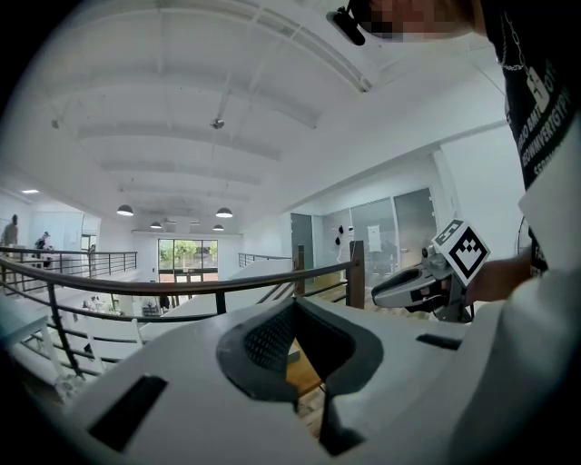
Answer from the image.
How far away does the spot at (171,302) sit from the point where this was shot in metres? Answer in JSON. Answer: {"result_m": 5.80}
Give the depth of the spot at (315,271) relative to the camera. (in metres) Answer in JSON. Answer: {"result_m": 1.28}
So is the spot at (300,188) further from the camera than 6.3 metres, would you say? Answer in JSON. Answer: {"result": false}
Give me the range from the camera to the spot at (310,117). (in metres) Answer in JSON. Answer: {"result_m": 2.35}
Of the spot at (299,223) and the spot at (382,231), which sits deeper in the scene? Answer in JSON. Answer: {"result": "spot at (299,223)"}
